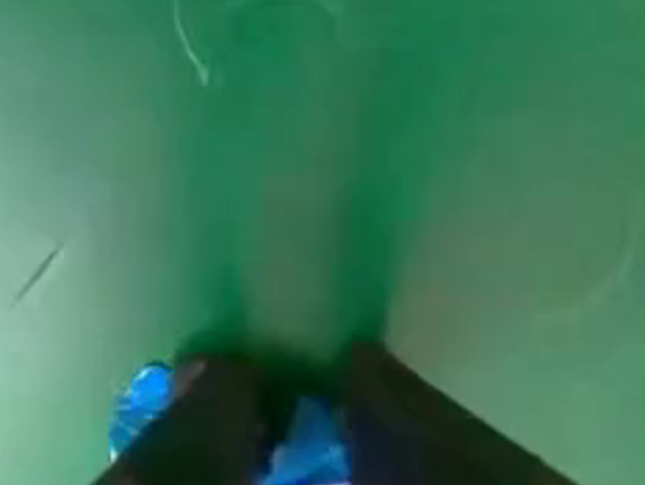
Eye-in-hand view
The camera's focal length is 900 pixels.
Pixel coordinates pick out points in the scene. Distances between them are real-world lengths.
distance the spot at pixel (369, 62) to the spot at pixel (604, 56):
2 centimetres
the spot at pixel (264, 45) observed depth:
8 centimetres
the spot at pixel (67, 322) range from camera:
10 centimetres
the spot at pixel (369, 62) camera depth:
8 centimetres
